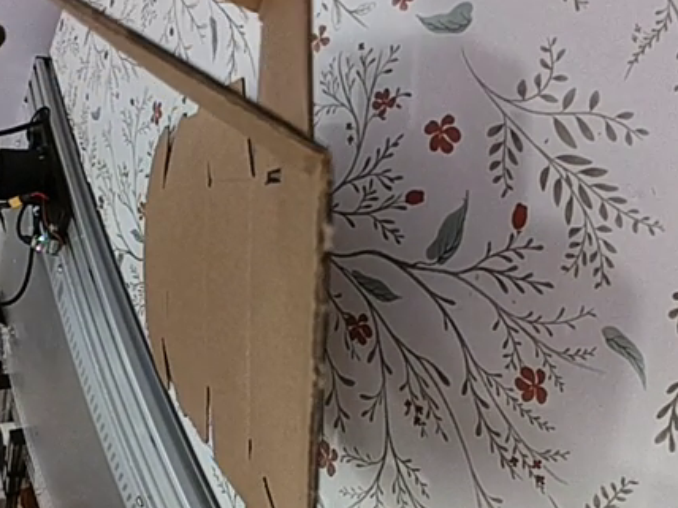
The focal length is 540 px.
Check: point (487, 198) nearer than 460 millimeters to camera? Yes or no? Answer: Yes
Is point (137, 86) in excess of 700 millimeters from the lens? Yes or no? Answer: No
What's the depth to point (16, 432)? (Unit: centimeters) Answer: 76.5 centimeters
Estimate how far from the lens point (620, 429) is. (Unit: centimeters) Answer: 16.4 centimeters
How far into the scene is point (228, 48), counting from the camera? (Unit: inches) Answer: 12.5 inches
